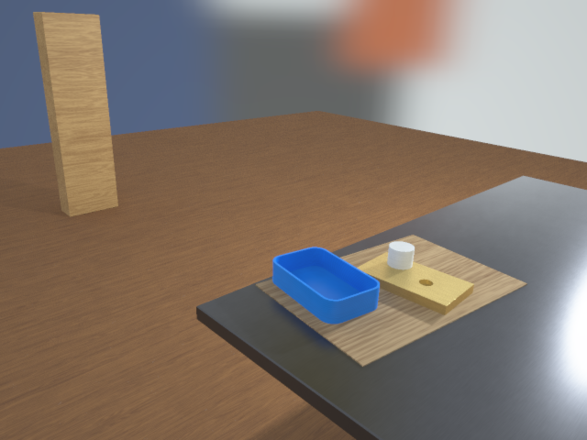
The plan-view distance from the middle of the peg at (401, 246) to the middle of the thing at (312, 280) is 17 centimeters.
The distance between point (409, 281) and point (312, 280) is 17 centimeters.
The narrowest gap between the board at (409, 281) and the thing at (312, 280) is 3 centimeters.
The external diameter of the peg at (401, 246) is 5 centimeters.
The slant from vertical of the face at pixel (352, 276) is 0°.
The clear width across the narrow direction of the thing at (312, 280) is 11 centimeters.
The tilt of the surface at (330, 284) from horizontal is 0°.
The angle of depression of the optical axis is 21°.
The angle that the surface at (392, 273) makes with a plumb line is 90°.
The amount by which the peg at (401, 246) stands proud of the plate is 4 centimeters.
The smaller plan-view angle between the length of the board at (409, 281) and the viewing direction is 48°.
